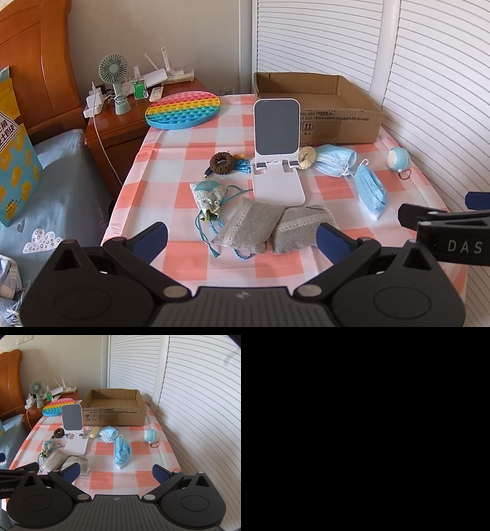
Input: The desk at pixel (102,479) — depth? Measure in mm. Roughly is fine. Answer in JSON.
Output: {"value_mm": 263}
Input: Distance from the point at (158,399) to the empty cardboard box at pixel (114,413)? Measure in mm. Roughly is fine. Answer in JSON.
Output: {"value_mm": 254}
Input: please estimate depth for the empty cardboard box at pixel (114,413)
Measure in mm. Roughly is fine. Answer in JSON.
Output: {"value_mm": 391}
